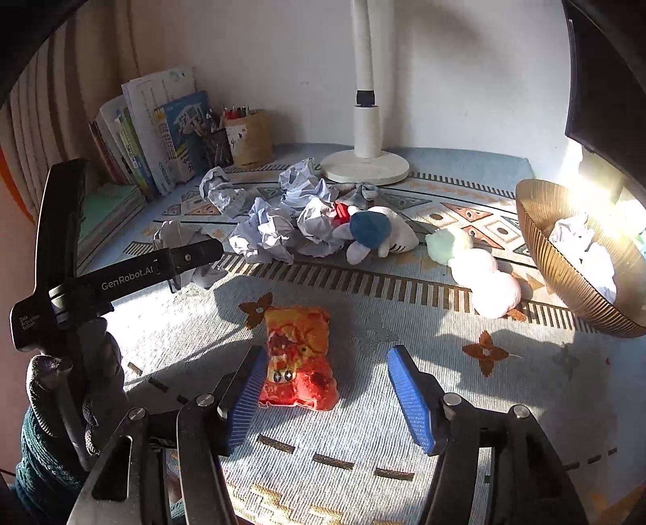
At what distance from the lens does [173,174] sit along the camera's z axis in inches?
18.27

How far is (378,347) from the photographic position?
0.185 metres

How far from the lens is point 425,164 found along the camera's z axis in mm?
409

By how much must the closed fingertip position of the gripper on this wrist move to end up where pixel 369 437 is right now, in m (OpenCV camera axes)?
(0.027, 0.062, 0.011)

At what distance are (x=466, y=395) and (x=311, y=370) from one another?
0.115m

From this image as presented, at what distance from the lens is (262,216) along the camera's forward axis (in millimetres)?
261

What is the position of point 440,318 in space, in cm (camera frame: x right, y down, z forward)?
(9.8, 2.7, 19.6)

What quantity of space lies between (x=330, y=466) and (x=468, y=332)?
0.491 ft

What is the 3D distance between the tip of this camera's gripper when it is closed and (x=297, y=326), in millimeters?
43

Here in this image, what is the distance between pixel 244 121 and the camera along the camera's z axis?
0.391 meters

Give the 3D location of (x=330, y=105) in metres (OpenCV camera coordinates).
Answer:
(0.009, -0.374, 0.414)

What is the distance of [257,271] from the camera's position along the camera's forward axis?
0.833ft

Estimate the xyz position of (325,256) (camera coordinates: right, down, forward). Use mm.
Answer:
(0, -30, 253)

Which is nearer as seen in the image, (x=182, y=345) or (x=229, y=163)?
(x=182, y=345)

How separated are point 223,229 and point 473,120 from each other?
490mm

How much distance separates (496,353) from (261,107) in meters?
0.618

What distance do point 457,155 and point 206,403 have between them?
533 millimetres

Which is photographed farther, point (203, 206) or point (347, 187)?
point (203, 206)

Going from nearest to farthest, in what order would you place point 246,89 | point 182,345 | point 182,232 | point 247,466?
point 247,466
point 182,232
point 182,345
point 246,89

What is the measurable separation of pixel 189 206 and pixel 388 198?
0.343 metres

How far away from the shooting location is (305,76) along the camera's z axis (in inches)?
14.78

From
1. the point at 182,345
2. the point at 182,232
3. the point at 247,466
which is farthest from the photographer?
the point at 182,345

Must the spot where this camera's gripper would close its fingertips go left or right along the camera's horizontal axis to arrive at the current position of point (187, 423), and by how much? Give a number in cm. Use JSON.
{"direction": "left", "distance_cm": 4.4}

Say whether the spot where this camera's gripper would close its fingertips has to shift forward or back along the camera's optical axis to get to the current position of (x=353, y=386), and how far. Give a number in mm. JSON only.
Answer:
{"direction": "forward", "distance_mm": 37}

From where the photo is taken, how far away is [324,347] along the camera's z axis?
6.41 inches

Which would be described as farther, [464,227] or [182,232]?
[464,227]

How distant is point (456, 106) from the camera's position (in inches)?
13.01
